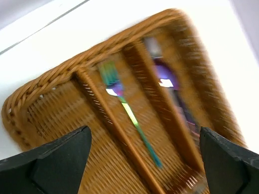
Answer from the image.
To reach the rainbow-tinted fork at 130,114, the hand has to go left.
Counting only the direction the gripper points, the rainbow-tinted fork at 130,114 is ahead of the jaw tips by 0.124 m.
